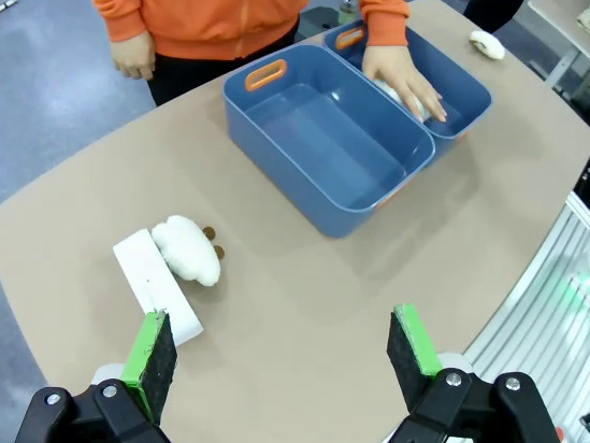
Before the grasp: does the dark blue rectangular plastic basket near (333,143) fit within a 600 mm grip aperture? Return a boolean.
true
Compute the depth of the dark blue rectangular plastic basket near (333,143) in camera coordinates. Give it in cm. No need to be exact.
Its depth is about 61 cm.
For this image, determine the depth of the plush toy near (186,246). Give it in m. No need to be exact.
It's roughly 0.46 m from the lens.
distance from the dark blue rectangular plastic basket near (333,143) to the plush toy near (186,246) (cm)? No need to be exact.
29 cm or so.
